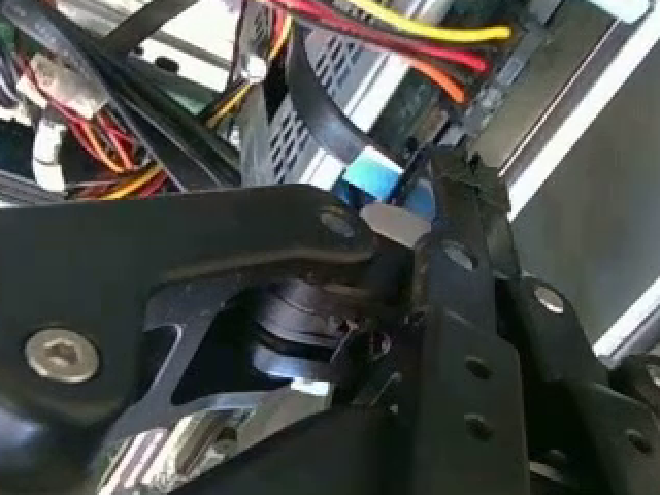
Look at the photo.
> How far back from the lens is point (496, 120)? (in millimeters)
169 mm
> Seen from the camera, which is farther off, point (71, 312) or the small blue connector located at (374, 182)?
The small blue connector located at (374, 182)
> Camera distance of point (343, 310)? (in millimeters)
112 mm
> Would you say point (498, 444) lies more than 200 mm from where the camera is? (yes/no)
No
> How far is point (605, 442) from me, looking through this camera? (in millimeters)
87 mm
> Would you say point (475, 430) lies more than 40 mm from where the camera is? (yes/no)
Yes
